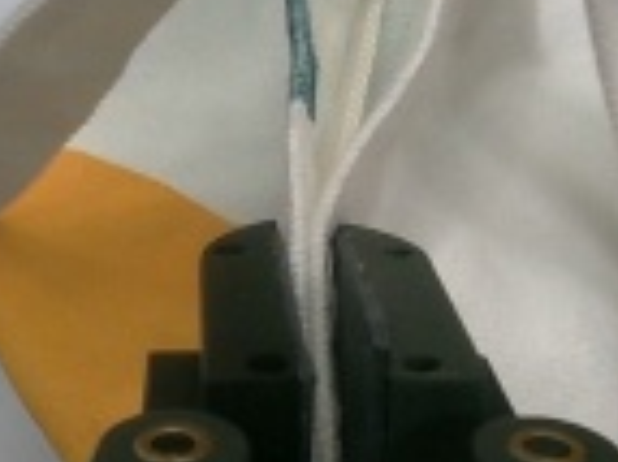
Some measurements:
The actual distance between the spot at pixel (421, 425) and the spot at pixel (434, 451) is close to 0.1 inches.
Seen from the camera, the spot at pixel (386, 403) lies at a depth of 3.3 inches.
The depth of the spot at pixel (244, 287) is 4.0 inches.
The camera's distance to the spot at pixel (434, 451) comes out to 3.3 inches.
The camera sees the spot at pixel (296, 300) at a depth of 3.9 inches.
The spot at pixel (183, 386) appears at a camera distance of 3.6 inches.
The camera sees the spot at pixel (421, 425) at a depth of 3.3 inches.
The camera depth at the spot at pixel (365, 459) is 3.5 inches.
